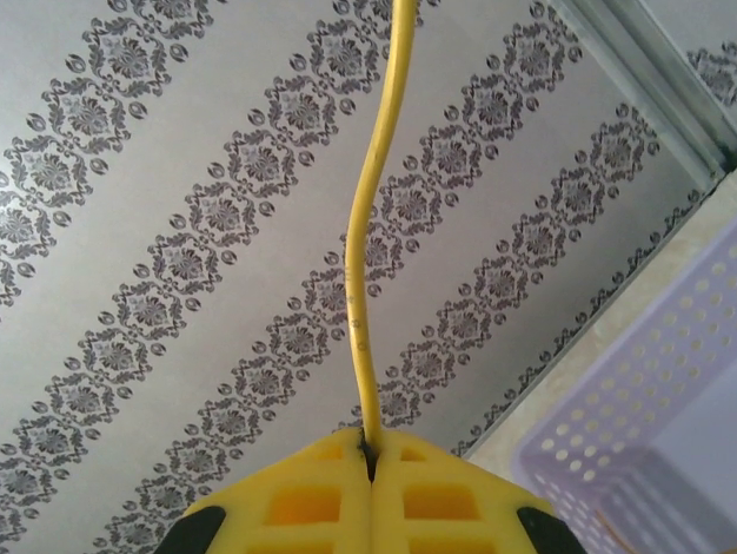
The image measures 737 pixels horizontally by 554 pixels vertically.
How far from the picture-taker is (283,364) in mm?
485

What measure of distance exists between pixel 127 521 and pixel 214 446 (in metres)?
0.136

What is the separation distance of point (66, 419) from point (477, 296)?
0.442 metres

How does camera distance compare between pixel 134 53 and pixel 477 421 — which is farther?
pixel 477 421

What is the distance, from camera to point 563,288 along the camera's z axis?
0.508 meters

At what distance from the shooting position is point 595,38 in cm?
42.6

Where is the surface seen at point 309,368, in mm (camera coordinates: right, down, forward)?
(-63, 97, 491)

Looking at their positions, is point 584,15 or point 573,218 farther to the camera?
point 573,218

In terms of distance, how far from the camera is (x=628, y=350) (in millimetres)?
308

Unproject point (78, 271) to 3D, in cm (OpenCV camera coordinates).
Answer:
(-26.8, -0.5, 42.6)

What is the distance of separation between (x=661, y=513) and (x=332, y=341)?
0.309 meters

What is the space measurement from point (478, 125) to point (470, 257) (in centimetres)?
13.0

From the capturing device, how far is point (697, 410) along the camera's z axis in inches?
12.59

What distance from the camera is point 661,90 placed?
1.437 ft

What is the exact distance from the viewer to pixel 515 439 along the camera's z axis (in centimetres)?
44.0

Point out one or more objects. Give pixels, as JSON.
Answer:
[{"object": "yellow cable", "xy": [357, 264]}]

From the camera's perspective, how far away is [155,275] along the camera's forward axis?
438 mm

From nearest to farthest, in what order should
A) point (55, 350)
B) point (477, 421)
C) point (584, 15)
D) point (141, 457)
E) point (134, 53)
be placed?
point (134, 53), point (584, 15), point (55, 350), point (141, 457), point (477, 421)
